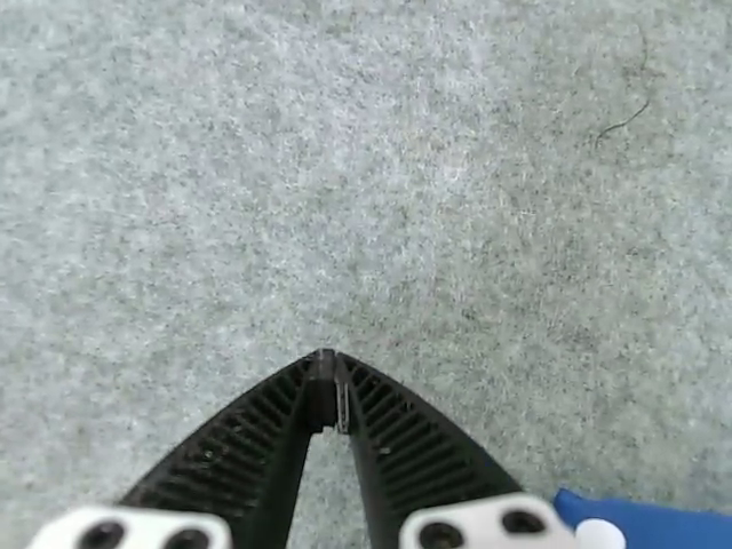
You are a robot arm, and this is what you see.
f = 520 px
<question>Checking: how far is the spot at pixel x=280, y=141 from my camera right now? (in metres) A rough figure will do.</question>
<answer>0.15 m.</answer>
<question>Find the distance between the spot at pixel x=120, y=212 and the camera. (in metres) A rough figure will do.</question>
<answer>About 0.15 m from the camera.</answer>
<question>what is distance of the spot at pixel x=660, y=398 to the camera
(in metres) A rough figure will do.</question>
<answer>0.15 m from the camera.</answer>
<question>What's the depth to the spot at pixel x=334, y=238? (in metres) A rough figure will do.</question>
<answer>Roughly 0.15 m from the viewpoint.</answer>
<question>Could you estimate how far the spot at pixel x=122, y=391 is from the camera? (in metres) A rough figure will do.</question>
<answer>It's 0.14 m away.</answer>
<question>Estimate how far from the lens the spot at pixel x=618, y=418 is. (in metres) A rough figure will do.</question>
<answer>0.15 m from the camera.</answer>
